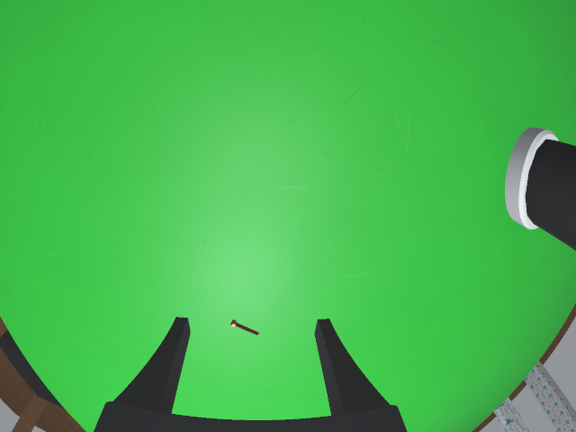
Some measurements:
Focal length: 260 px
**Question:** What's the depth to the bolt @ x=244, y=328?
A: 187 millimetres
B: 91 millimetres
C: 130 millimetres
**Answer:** A

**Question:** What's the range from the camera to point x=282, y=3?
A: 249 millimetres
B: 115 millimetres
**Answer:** B

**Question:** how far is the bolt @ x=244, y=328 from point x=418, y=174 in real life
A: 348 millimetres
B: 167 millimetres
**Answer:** B

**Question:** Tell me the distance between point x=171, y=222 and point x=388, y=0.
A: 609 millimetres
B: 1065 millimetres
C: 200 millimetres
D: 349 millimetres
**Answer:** C

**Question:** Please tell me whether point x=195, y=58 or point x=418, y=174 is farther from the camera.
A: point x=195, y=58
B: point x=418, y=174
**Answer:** B

